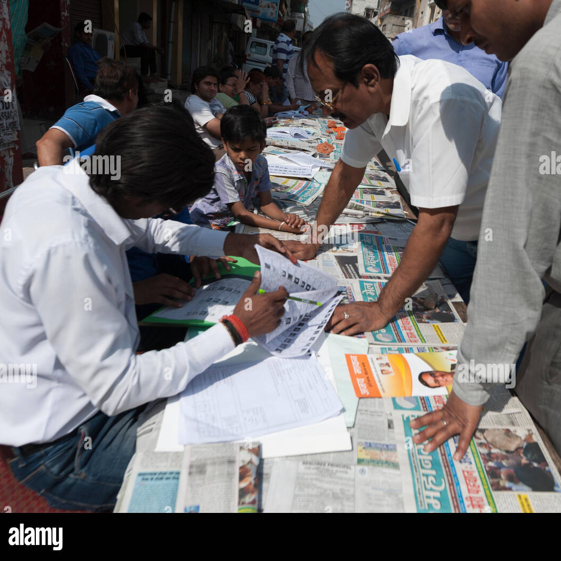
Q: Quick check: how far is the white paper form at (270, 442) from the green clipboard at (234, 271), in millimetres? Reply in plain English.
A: Straight-line distance, the white paper form at (270, 442) to the green clipboard at (234, 271): 534 millimetres.
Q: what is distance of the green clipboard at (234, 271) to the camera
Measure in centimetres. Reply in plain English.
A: The green clipboard at (234, 271) sits 123.7 centimetres from the camera.
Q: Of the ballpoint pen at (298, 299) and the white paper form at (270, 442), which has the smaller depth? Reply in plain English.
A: Comparing how far the ballpoint pen at (298, 299) and the white paper form at (270, 442) are from the camera, the nearer is the white paper form.
